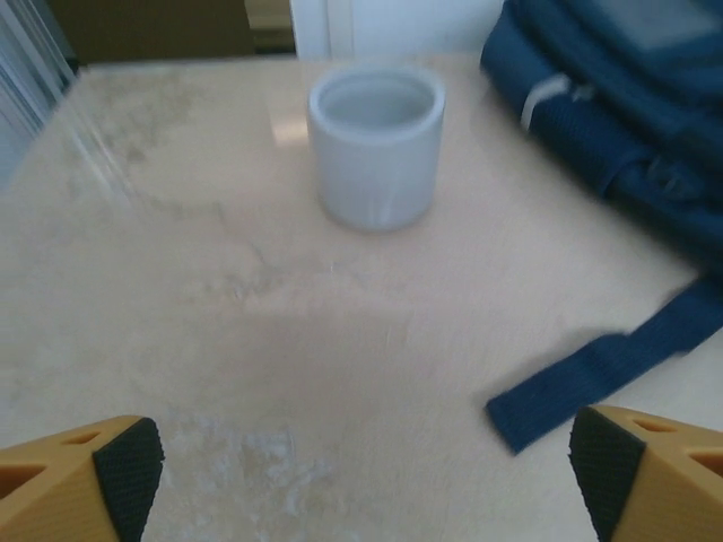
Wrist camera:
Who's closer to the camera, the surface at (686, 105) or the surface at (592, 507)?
the surface at (592, 507)

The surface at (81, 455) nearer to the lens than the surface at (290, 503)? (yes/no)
yes

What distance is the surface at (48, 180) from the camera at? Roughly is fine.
32 cm

